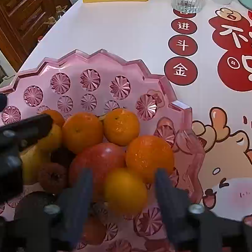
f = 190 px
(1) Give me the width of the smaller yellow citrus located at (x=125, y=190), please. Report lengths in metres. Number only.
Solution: 0.035
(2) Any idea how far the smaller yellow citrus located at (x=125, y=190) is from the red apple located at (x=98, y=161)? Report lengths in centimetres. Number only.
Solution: 3.8
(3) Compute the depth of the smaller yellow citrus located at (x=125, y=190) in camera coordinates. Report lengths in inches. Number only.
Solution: 5.7
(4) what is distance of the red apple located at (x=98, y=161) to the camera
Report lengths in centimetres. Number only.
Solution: 16.6
